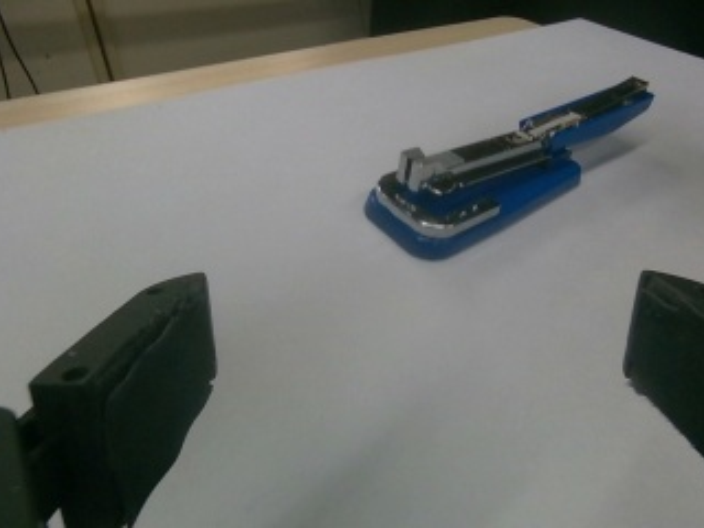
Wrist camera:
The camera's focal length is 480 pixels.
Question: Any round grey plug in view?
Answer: no

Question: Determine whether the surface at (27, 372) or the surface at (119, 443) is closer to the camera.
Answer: Looking at the surface at (27, 372) and the surface at (119, 443), the camera sits closer to the surface at (119, 443).

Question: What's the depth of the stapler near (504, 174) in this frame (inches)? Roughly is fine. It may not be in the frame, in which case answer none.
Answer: In this image, the depth of the stapler near (504, 174) is roughly 10 inches.

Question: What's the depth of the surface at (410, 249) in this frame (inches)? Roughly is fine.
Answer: From where the picture was taken, the surface at (410, 249) is about 9 inches away.

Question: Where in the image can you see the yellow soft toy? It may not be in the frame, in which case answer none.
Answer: none

